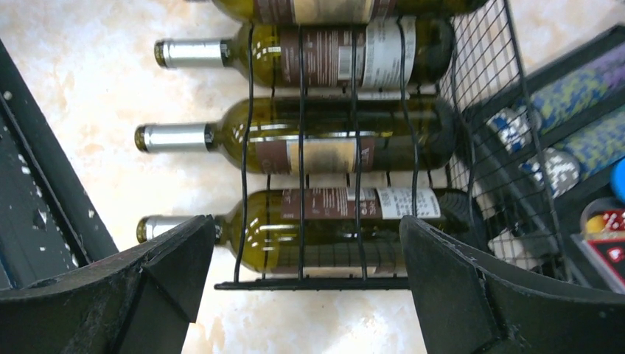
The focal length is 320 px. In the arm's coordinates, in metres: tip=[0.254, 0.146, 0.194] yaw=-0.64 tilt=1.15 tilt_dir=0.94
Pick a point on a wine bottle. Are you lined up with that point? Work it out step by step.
Wine bottle: at (387, 150)
Where the gripper would land if lowered straight down: (310, 243)
Offset right in the image ≈ 0.067 m
Offset up in the image ≈ 0.080 m
Image right, in the arm's axes = (cos(yaw), sin(yaw)) = (cos(-0.64), sin(-0.64)) = (0.802, -0.597)
Image up, in the arm's axes = (-sin(yaw), cos(yaw)) = (0.597, 0.802)
Move = offset right × image right + offset up × image up = 0.067 × (0.802, -0.597) + 0.080 × (0.597, 0.802) = (0.101, 0.024) m
Target = tip + move = (0.254, 0.146) + (0.101, 0.024) = (0.355, 0.170) m
Distance to move = √(0.101² + 0.024²) = 0.104 m
Lined up (within 0.02 m)? 0.104 ≥ 0.02, so no
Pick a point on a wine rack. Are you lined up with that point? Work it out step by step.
Wine rack: at (476, 66)
Where the gripper would land if lowered straight down: (310, 243)
Offset right in the image ≈ 0.191 m
Offset up in the image ≈ 0.209 m
Image right, in the arm's axes = (cos(yaw), sin(yaw)) = (cos(-0.64), sin(-0.64)) = (0.802, -0.597)
Image up, in the arm's axes = (-sin(yaw), cos(yaw)) = (0.597, 0.802)
Move = offset right × image right + offset up × image up = 0.191 × (0.802, -0.597) + 0.209 × (0.597, 0.802) = (0.278, 0.054) m
Target = tip + move = (0.254, 0.146) + (0.278, 0.054) = (0.532, 0.200) m
Distance to move = √(0.278² + 0.054²) = 0.283 m
Lined up (within 0.02 m)? 0.283 ≥ 0.02, so no
